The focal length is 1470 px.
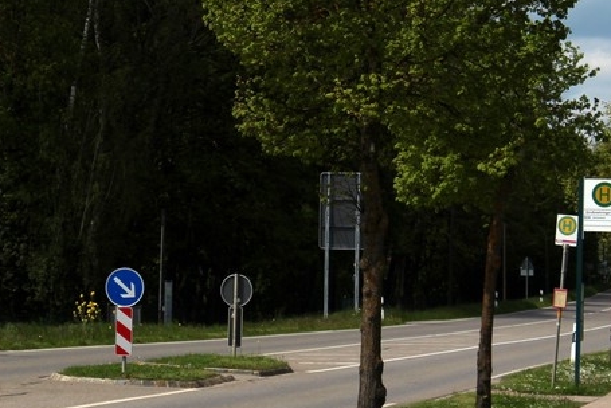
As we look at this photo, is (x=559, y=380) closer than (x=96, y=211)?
Yes

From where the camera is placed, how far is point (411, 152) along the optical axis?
14.2 m

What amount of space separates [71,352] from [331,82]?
2002 centimetres

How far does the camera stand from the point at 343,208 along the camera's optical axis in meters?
55.5

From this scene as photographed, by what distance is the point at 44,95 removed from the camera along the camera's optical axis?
46.5 m

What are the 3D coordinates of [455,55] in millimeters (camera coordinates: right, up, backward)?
(1339, 1324, -13172)

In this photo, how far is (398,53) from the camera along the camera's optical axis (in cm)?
1269

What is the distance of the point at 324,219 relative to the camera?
55.2 metres

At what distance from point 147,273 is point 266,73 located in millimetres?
43665

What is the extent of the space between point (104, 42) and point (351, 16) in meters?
35.7

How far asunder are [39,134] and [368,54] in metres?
34.1

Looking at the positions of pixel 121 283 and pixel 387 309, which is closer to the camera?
pixel 121 283

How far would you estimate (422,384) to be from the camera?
2834 centimetres

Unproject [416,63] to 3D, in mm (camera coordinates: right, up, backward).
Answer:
(966, 1218, -12807)

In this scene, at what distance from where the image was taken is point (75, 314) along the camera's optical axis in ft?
141

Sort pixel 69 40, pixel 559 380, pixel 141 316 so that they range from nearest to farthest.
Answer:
pixel 559 380, pixel 69 40, pixel 141 316

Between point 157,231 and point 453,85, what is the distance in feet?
142

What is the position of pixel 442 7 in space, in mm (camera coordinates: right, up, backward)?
(1213, 1745, -13083)

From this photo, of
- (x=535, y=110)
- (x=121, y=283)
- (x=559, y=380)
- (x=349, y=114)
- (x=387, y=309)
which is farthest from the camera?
(x=387, y=309)

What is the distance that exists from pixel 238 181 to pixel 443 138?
4284 cm

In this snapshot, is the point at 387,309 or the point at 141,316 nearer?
the point at 141,316

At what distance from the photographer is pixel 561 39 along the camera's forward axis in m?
15.4

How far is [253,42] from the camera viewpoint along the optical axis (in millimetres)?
13132
